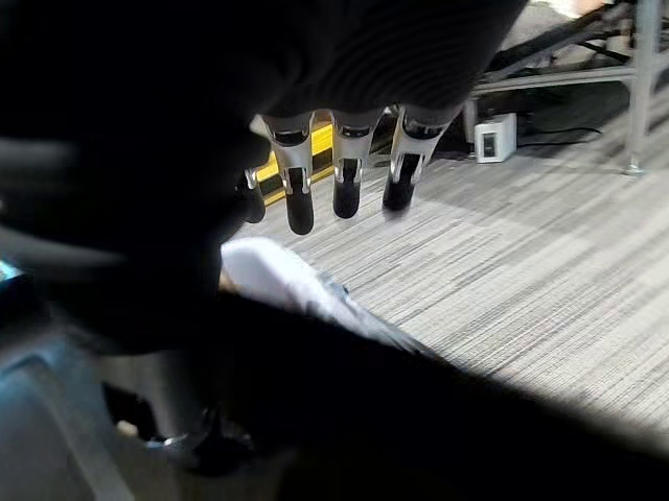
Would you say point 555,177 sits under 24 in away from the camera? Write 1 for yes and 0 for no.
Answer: 0
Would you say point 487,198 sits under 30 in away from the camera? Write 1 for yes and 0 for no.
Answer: 0
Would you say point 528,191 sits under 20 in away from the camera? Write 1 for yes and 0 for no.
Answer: 0
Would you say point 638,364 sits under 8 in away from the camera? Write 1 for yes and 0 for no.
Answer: 0
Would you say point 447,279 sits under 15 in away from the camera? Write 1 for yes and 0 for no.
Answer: 0
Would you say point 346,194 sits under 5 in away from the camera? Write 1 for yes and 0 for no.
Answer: 0
